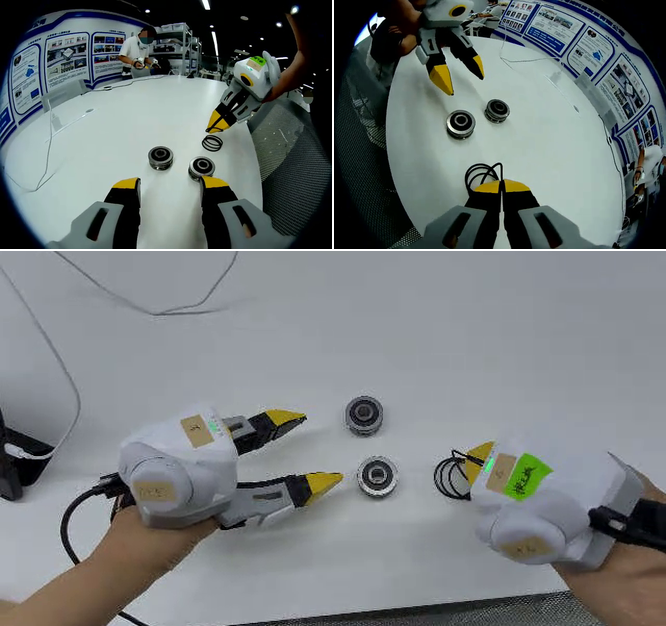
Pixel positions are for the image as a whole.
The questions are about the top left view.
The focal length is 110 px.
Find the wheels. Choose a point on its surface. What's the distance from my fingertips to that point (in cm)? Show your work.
Where the fingertips would meet: pixel (171, 178), depth ≈ 11.6 cm
Wheels: pixel (160, 157), depth ≈ 16.9 cm
Forward = object depth - fingertip depth = 16.9 - 11.6 = 5.3 cm
Right of the fingertips ≈ -1.6 cm
Down from the fingertips ≈ -1.1 cm
Straight-line distance = √(forward² + right² + down²) = √(5.3² + (-1.6)² + (-1.1)²) = 5.6 cm
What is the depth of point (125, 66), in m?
1.40
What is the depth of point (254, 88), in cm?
13.3
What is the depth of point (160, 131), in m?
0.27
